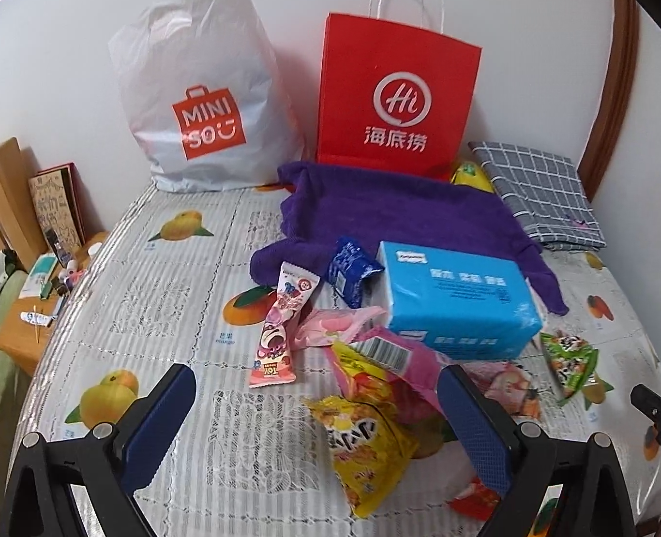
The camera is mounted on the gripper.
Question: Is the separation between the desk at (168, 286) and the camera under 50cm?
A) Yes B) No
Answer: A) Yes

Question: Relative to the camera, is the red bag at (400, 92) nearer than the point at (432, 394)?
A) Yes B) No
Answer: B) No

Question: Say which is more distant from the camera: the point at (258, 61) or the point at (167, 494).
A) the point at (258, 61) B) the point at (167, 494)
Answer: A) the point at (258, 61)

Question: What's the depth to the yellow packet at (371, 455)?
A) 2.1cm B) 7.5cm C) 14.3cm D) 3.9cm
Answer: C) 14.3cm

